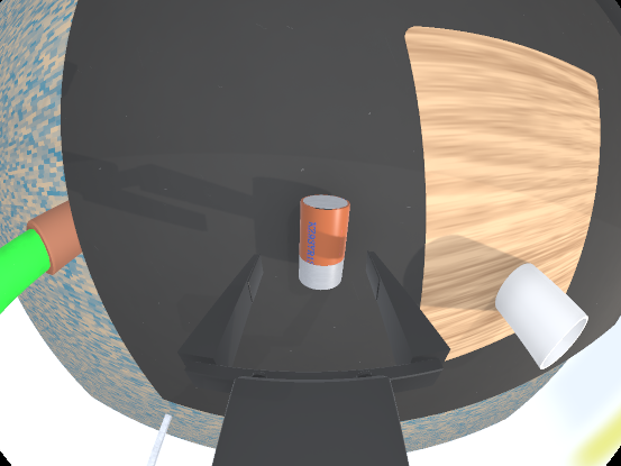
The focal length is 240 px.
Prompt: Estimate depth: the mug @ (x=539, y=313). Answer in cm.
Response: 14.8 cm

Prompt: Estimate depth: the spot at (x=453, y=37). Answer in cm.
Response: 11.4 cm

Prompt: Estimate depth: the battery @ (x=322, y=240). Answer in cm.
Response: 15.0 cm

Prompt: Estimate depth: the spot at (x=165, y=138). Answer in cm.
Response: 15.1 cm

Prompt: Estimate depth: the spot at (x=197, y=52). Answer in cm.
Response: 12.4 cm

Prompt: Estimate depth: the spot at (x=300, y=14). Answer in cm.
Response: 11.4 cm

